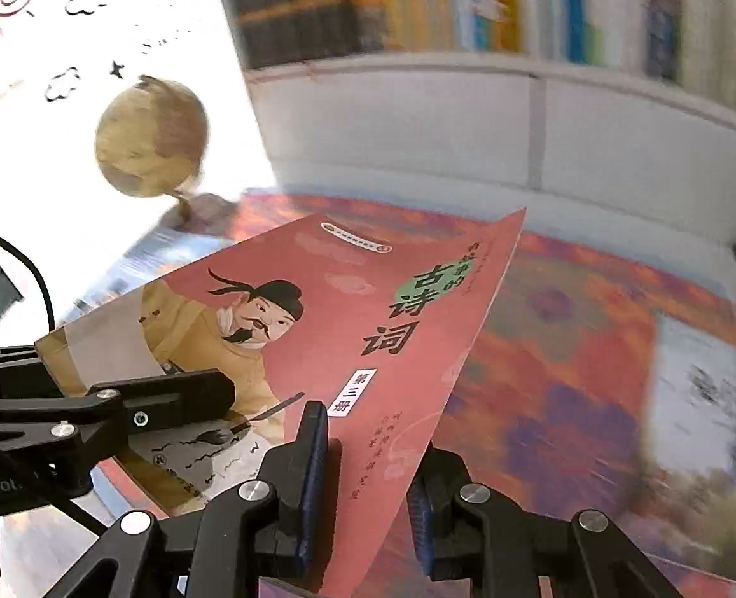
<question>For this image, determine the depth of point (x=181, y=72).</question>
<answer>1461 millimetres</answer>
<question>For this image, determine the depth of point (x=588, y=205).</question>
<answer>470 millimetres</answer>
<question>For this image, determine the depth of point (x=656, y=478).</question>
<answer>205 millimetres</answer>
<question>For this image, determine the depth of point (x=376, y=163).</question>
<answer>610 millimetres</answer>
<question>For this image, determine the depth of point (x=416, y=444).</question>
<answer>97 millimetres</answer>
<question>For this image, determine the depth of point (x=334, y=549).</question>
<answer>76 millimetres</answer>
